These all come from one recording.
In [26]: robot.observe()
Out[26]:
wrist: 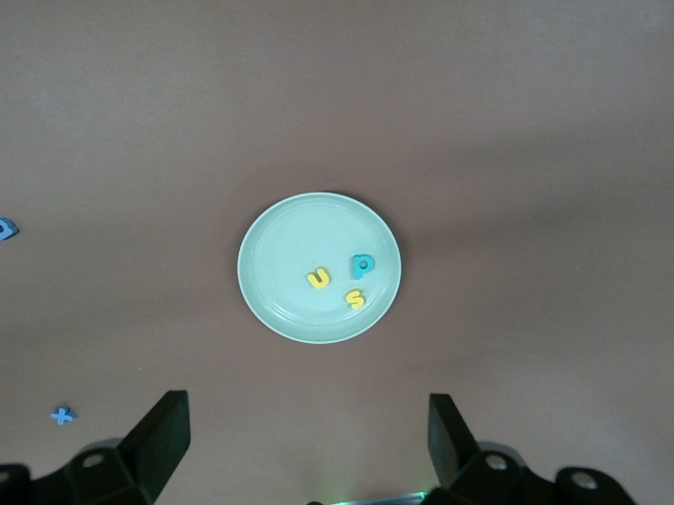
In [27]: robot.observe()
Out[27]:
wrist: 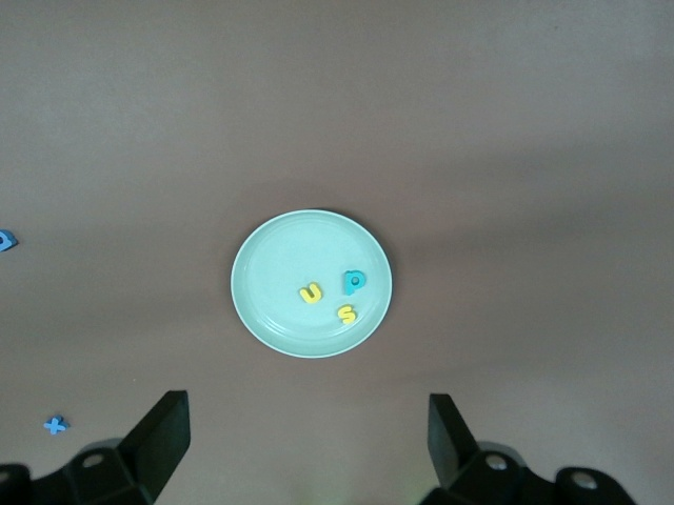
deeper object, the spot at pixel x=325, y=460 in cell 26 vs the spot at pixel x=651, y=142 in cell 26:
the spot at pixel x=325, y=460 in cell 26
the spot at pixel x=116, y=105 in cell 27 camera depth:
45.2 cm
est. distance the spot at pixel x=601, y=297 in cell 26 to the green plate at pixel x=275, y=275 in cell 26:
43.5 cm
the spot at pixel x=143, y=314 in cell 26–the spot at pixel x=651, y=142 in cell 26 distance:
66.2 cm
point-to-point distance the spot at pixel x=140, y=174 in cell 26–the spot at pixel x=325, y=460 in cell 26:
49.3 cm
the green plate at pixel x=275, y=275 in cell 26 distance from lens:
51.5 cm
